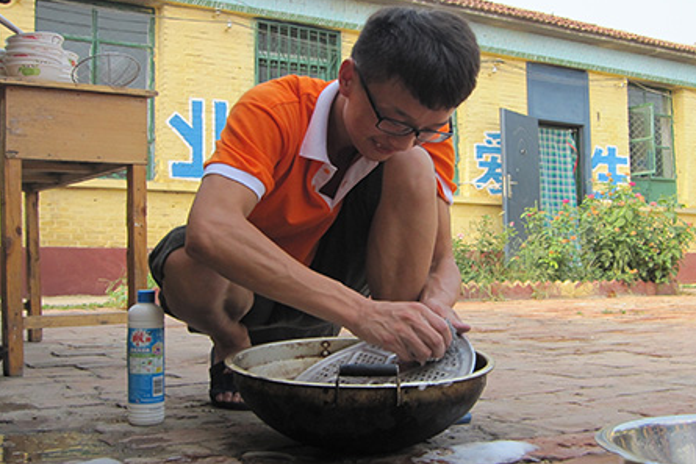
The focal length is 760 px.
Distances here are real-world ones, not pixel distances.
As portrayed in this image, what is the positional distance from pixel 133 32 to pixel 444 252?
8.51 meters

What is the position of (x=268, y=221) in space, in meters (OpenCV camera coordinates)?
(-0.22, -0.03, 2.10)

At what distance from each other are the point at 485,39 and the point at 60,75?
34.0 ft

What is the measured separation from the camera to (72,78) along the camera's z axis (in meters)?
3.34

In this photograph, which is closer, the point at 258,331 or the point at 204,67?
the point at 258,331

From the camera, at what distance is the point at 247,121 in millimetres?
1906

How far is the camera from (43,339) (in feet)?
14.9

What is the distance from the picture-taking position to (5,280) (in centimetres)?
302

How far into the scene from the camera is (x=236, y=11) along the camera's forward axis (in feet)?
34.3

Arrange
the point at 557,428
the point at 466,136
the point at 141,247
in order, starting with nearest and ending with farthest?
the point at 557,428
the point at 141,247
the point at 466,136

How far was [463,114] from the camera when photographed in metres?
12.1

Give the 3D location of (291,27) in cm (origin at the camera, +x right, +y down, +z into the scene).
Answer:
(-80, -294, 1093)

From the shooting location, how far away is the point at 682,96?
14.5 m

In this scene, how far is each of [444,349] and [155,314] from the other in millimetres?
830

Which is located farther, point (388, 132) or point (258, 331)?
point (258, 331)

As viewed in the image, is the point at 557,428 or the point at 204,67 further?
the point at 204,67

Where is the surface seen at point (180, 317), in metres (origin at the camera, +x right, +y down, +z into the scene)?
(-0.50, 0.26, 2.27)

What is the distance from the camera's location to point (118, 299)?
25.8 ft

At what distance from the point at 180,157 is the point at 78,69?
6319 millimetres

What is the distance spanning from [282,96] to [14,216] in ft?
5.02

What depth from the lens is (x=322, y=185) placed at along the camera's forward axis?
2.07 metres

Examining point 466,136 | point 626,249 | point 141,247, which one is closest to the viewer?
point 141,247

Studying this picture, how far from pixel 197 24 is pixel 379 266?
8.73 m
